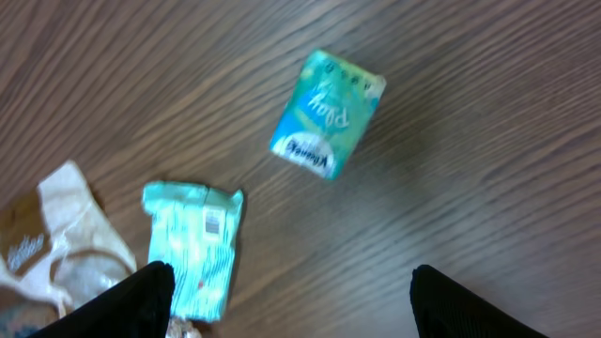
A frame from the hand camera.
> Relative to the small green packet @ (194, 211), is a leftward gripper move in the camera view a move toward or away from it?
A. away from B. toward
B
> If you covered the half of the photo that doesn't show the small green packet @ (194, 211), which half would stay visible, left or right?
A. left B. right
A
